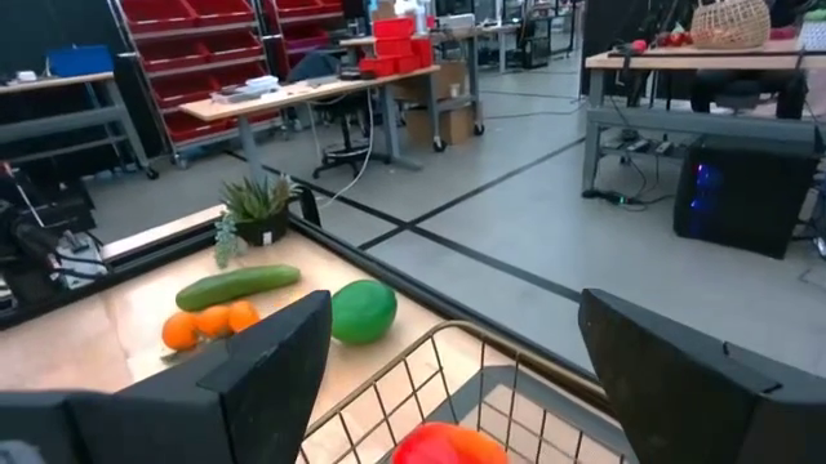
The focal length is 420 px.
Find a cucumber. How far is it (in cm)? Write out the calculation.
Pixel: (220, 289)
Endpoints: (176, 301), (293, 267)
Apparent size = √((293 − 176)² + (301 − 267)²) = 122 px
True size ≈ 15.8 cm
Depth = focal length × true size / apparent size = 420 × 15.8 / 122 = 54.4 cm
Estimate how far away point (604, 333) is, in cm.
9.3
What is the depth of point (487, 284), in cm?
195.9
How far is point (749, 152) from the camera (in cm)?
182.2
